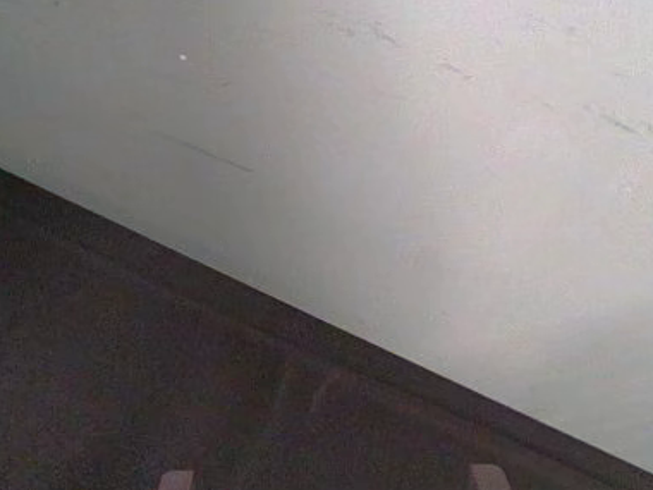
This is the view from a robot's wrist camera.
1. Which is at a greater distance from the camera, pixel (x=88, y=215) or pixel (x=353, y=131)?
pixel (x=353, y=131)
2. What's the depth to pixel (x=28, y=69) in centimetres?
75.4
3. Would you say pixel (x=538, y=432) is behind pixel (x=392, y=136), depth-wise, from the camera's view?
no
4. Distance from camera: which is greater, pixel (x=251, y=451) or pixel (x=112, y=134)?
pixel (x=112, y=134)
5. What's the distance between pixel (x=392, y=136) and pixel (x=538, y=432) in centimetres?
36.1
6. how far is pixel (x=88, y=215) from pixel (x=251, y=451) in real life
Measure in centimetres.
20.4
